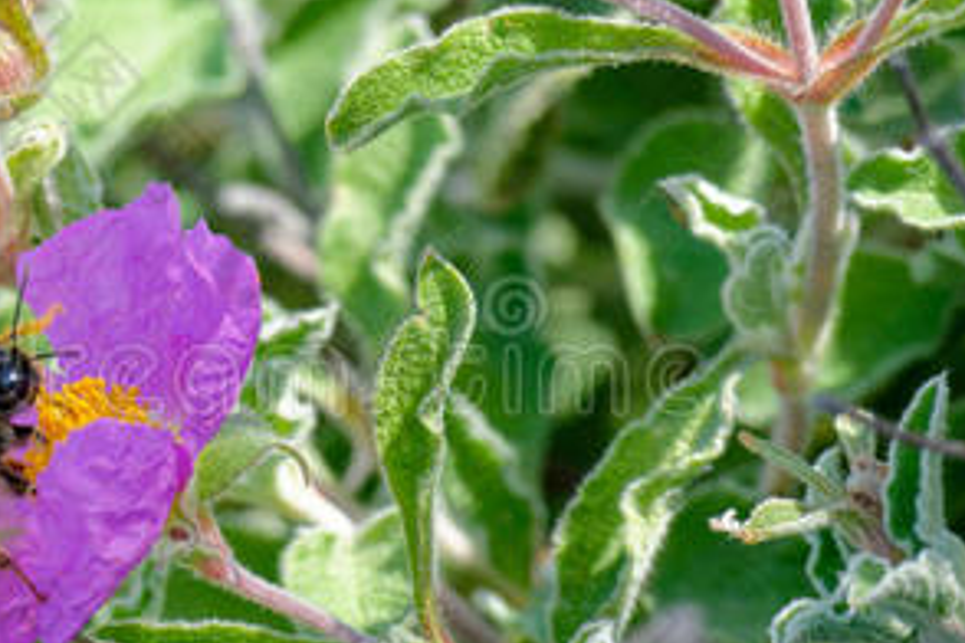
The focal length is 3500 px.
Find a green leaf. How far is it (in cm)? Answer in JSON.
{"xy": [421, 418], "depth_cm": 25.0}
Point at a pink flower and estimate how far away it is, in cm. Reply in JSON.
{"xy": [93, 441], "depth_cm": 24.7}
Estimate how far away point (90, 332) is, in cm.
26.3
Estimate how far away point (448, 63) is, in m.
0.244
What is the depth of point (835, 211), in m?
0.257
